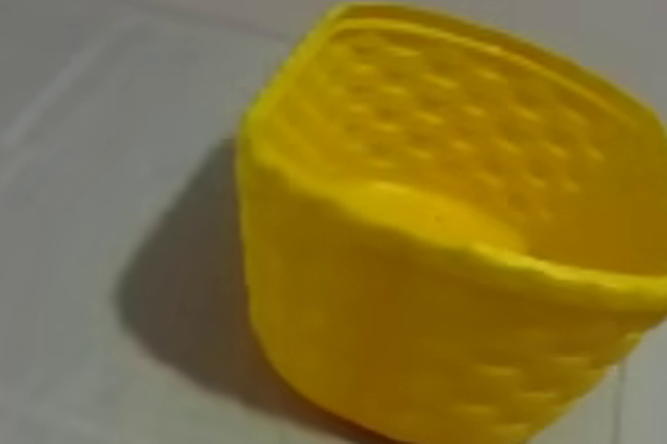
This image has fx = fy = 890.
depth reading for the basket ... 51.3 cm
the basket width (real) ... 17.2 cm
